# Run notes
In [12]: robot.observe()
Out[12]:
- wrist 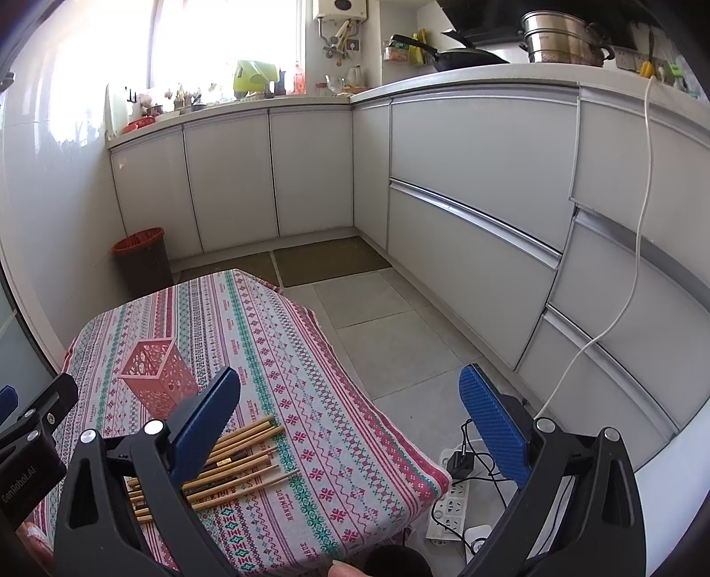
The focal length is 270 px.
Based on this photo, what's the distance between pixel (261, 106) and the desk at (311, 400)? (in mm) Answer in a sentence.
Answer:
A string stretched from pixel (261, 106) to the desk at (311, 400) would measure 1191 millimeters.
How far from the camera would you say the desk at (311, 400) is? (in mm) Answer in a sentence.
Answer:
The desk at (311, 400) is at a depth of 354 millimeters.
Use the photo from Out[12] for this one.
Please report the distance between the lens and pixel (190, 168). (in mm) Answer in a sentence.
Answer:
The range from the camera to pixel (190, 168) is 986 millimeters.
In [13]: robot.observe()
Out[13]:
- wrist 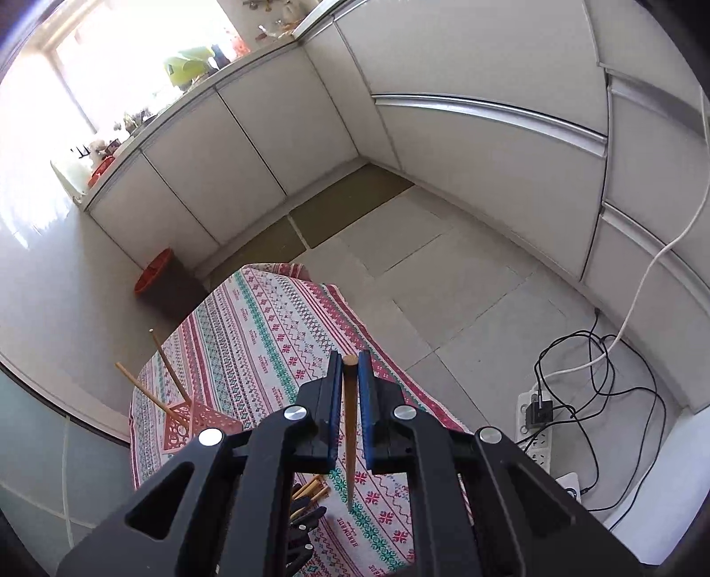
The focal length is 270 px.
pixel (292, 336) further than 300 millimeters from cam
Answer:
yes
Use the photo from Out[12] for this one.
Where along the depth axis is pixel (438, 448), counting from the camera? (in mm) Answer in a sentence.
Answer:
The estimated depth of pixel (438, 448) from the camera is 515 millimeters.
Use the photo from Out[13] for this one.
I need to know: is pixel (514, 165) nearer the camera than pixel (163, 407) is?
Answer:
no
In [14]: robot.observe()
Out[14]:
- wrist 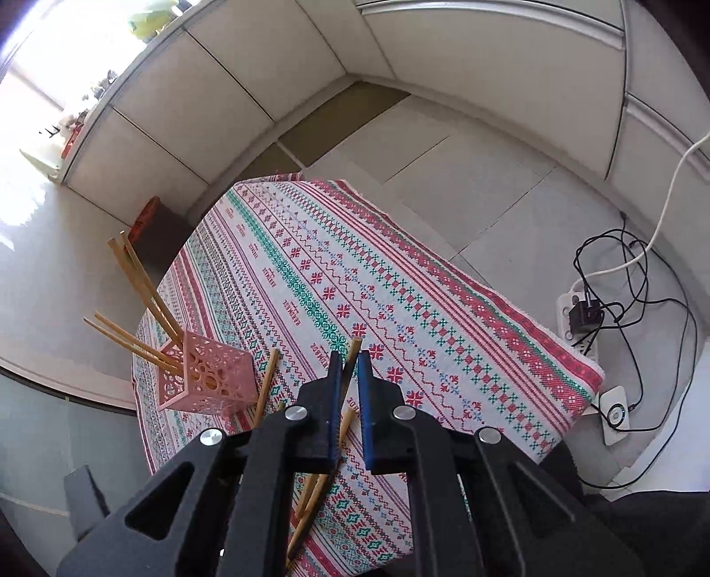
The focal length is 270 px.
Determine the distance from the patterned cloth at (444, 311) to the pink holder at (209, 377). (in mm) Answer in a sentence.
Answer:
distance from the patterned cloth at (444, 311) to the pink holder at (209, 377) is roughly 234 millimeters
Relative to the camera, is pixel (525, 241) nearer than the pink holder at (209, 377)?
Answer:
no
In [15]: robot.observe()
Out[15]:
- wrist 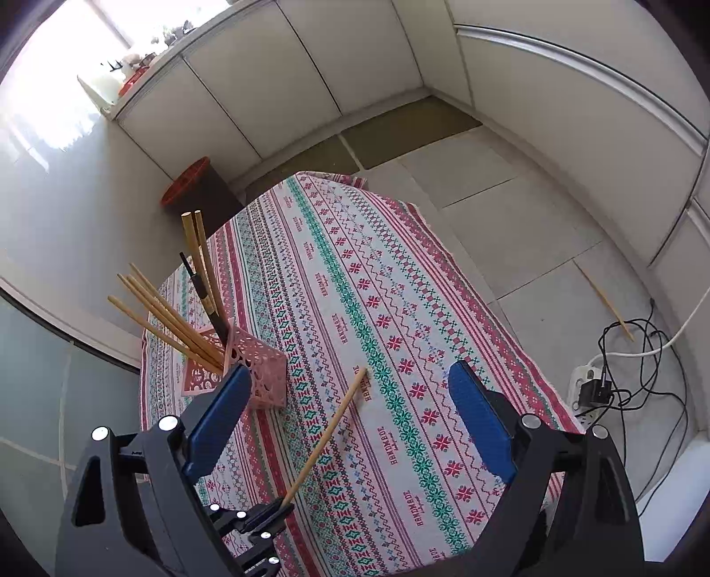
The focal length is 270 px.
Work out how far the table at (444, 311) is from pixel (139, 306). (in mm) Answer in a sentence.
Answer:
The straight-line distance between the table at (444, 311) and pixel (139, 306) is 813 millimeters.
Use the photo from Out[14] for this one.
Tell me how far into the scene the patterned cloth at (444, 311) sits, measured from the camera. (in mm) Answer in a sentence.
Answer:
The estimated depth of the patterned cloth at (444, 311) from the camera is 229 millimeters.
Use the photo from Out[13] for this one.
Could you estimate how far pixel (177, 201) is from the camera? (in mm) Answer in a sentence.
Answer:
The camera sees pixel (177, 201) at a depth of 979 millimeters.
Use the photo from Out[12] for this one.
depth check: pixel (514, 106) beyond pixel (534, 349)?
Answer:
no
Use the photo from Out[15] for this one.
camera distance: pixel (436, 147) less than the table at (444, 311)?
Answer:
no
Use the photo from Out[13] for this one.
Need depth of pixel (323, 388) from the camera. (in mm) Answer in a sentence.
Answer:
The camera is separated from pixel (323, 388) by 92 millimeters.
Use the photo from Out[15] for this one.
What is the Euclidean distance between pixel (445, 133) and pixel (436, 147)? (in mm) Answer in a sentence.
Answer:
A straight line from pixel (445, 133) to pixel (436, 147) would be 96 millimeters long.
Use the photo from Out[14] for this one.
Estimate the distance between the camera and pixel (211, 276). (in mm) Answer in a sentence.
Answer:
The distance from the camera to pixel (211, 276) is 429 millimeters.
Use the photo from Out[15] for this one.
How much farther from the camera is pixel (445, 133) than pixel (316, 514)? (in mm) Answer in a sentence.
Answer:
Seen from the camera, pixel (445, 133) lies further off than pixel (316, 514) by about 603 millimeters.
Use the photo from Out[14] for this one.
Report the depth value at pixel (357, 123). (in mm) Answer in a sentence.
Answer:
By my estimate, pixel (357, 123) is 855 millimeters from the camera.
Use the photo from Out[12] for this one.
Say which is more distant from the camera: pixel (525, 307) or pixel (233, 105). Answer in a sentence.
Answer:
Of pixel (525, 307) and pixel (233, 105), the one with the larger depth is pixel (233, 105).
